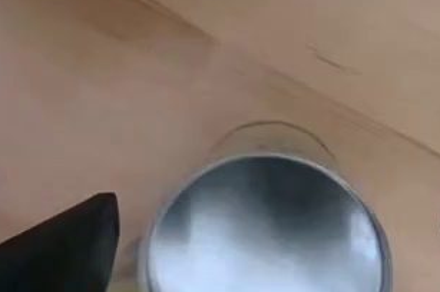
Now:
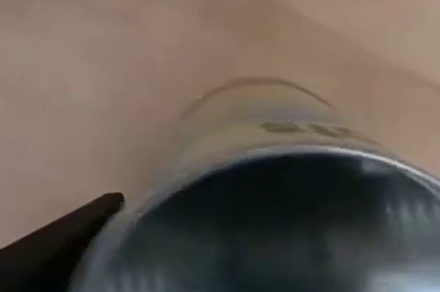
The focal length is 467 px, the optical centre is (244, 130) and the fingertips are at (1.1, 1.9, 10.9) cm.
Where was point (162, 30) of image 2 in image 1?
[203, 92]
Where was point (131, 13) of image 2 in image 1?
[181, 80]
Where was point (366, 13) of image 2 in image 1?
[348, 81]
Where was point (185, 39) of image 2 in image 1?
[219, 98]
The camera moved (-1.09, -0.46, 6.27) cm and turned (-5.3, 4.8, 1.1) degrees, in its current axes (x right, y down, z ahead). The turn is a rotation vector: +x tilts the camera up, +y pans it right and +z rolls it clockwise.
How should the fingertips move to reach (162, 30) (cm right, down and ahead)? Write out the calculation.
Same point in image 1: (203, 92)
Lens distortion: small
Corrected for the turn = (203, 92) rotated by (5.3, -4.8, -1.1) degrees = (161, 49)
Shift in y = 49 − 30 = 19 px
Pixels from centre = 49 − 130 = -81 px
Depth = (focal length × move down − pixels from centre × move ahead) / shift = (467 × (-0.46) − (-81) × 6.27) / 19 = (-214.82 − (-507.87)) / 19 = 293.05 / 19 = 15.4 cm
Right of the camera = (x − centre x) × depth / focal length = (162 − 244) × 15.4 / 467 = -2.7 cm
Down from the camera = (y − centre y) × depth / focal length = (30 − 130) × 15.4 / 467 = -3.3 cm
From the fingertips = (right, down, depth) − fingertips = (-2.7, -3.3, 15.4) − (1.1, 1.9, 10.9) = (-3.8, -5.2, 4.5) cm
Is that point where the fingertips would close? no
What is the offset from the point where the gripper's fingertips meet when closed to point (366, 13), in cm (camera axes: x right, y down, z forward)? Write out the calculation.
Same point in image 1: (348, 81)
Lens distortion: small
Corrected for the turn = (348, 81) rotated by (5.3, -4.8, -1.1) degrees = (307, 36)
Shift in x = 307 − 366 = -59 px
Pixels from centre = 307 − 244 = 63 px
Depth = (focal length × move right − pixels from centre × move ahead) / shift = (467 × (-1.09) − 63 × 6.27) / (-59) = (-509.03 − 395.01) / (-59) = -904.04 / (-59) = 15.3 cm
Right of the camera = (x − centre x) × depth / focal length = (366 − 244) × 15.3 / 467 = 4.0 cm
Down from the camera = (y − centre y) × depth / focal length = (13 − 130) × 15.3 / 467 = -3.8 cm
From the fingertips = (right, down, depth) − fingertips = (4.0, -3.8, 15.3) − (1.1, 1.9, 10.9) = (2.9, -5.7, 4.4) cm
Is that point where the fingertips would close? no
